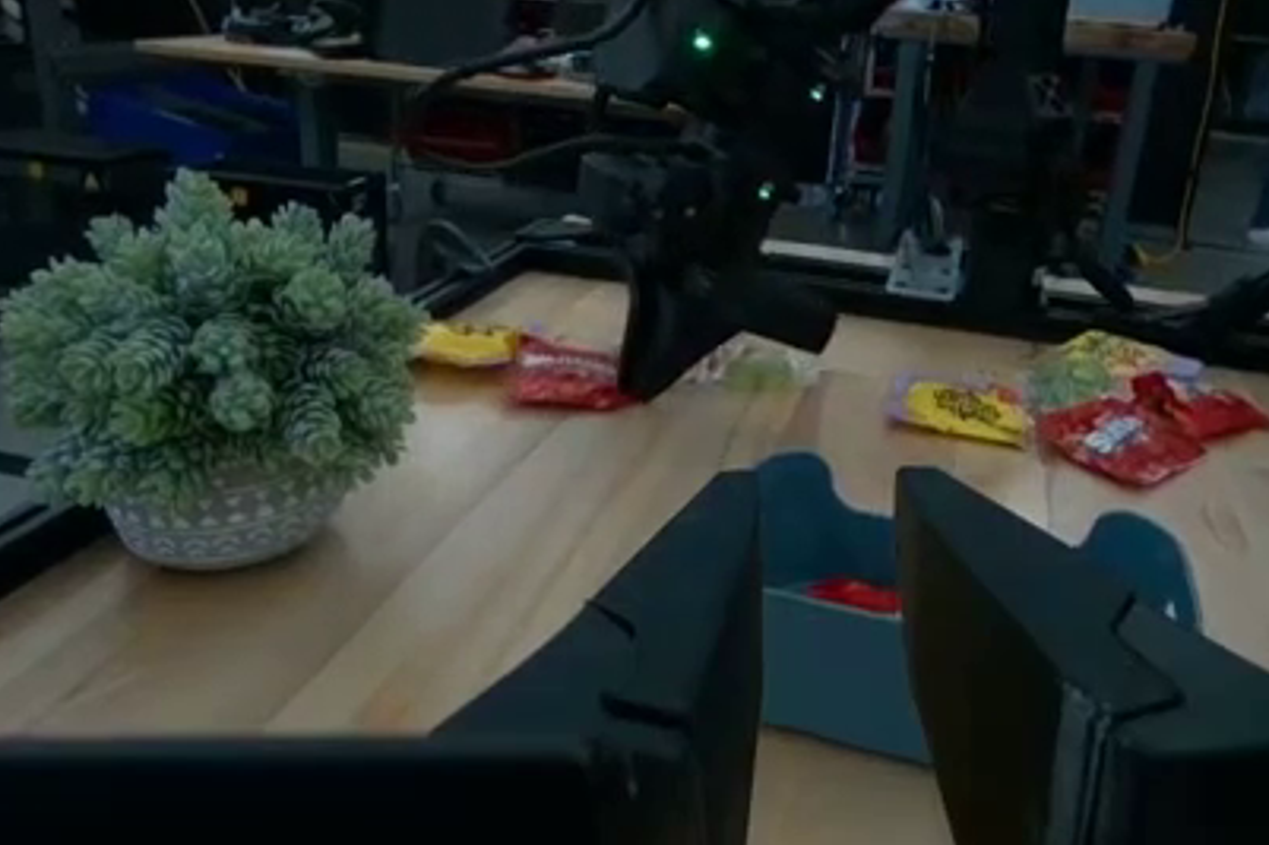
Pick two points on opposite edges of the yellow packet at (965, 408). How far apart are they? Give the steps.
Actual span ≈ 7.8 cm
Endpoints: (895, 397), (1029, 419)
Span in the image = sqrt((1029 - 895)^2 + (419 - 397)^2) = 136 px
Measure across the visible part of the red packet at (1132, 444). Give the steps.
Actual span ≈ 7.6 cm
Endpoints: (1056, 411), (1187, 468)
Span in the image = sqrt((1187 - 1056)^2 + (468 - 411)^2) = 143 px
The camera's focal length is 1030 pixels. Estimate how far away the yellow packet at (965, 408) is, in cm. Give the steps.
Depth = focal length * actual span / span in the image = 1030 * 7.8 / 136 = 59.1 cm
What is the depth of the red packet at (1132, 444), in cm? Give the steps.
Depth = focal length * actual span / span in the image = 1030 * 7.6 / 143 = 54.7 cm
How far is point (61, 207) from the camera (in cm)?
258.0
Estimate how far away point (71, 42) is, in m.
3.210
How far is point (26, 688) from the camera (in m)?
0.331
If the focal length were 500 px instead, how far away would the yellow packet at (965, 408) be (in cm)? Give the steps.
Depth = focal length * actual span / span in the image = 500 * 7.8 / 136 = 28.7 cm
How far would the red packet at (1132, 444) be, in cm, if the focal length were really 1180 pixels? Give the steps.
Depth = focal length * actual span / span in the image = 1180 * 7.6 / 143 = 62.7 cm
